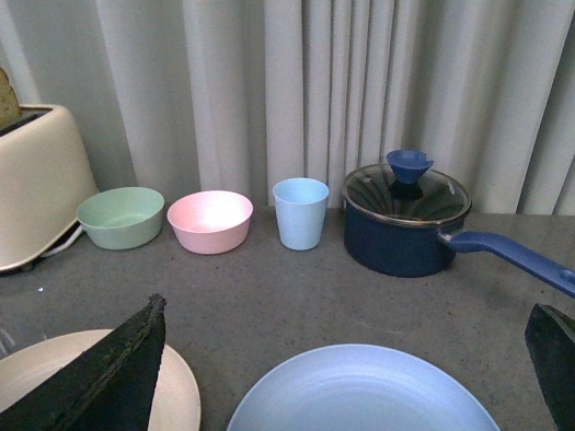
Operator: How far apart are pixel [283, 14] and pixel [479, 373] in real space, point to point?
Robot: 478 millimetres
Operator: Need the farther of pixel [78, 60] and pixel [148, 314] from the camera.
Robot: pixel [78, 60]
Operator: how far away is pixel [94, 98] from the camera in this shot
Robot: 691 millimetres
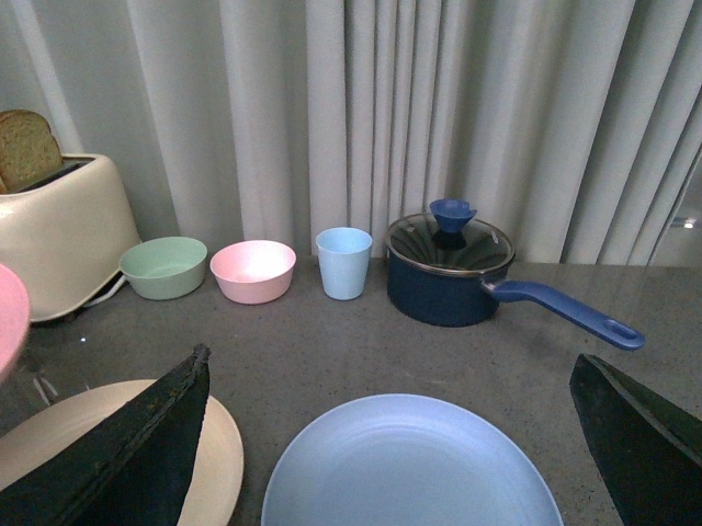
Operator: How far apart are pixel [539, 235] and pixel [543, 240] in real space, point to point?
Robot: 11 millimetres
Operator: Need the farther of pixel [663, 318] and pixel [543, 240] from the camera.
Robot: pixel [543, 240]
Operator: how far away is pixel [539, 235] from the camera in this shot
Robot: 707 millimetres
